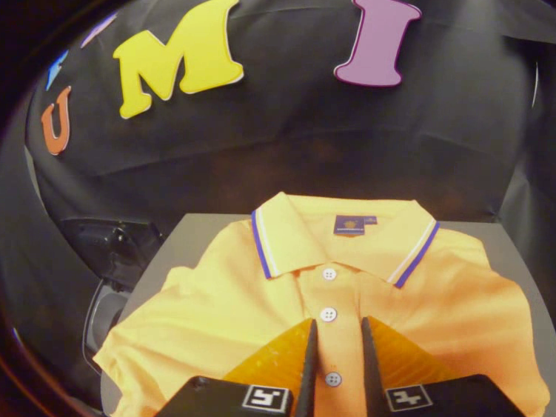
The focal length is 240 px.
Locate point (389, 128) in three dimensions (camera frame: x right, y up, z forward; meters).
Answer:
(0.235, 0.213, 0.463)

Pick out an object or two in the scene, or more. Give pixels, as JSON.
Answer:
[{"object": "orange polo shirt", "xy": [232, 317]}, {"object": "grey counter", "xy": [200, 232]}]

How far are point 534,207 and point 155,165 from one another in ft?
3.182

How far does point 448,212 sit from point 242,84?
601mm

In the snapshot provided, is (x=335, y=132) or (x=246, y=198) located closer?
(x=335, y=132)

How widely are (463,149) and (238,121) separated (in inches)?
20.03

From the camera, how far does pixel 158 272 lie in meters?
0.229

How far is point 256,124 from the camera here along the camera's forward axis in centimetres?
51.2

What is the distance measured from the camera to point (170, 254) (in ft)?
0.813

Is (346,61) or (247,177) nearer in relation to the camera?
(346,61)

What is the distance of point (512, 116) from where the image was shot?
0.882 ft

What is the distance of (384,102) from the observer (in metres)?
0.428

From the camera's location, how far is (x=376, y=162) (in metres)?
0.530

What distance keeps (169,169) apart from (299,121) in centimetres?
38.6

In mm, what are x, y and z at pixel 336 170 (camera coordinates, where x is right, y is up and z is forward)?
(139, 108, 566)

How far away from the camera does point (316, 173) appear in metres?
0.580

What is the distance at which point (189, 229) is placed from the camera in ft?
0.916

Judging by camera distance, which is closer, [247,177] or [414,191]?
[414,191]
